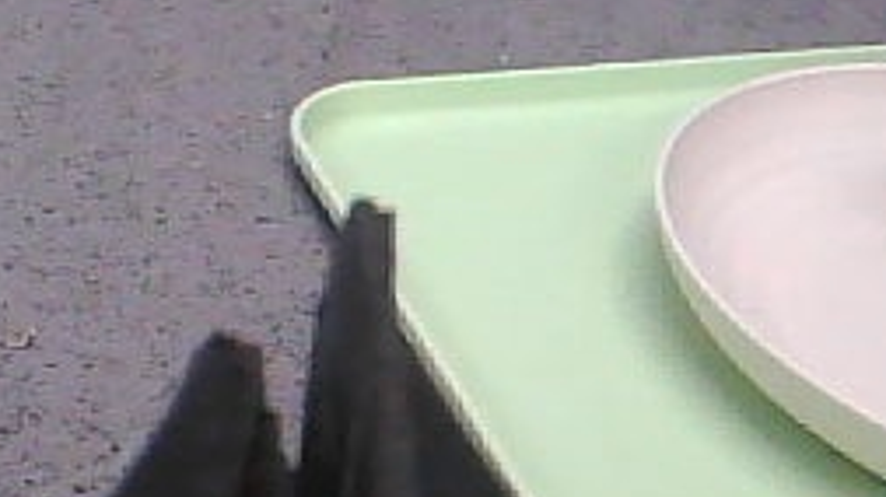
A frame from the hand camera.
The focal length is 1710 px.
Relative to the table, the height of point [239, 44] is 0.0 centimeters.
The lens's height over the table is 25.1 centimeters.
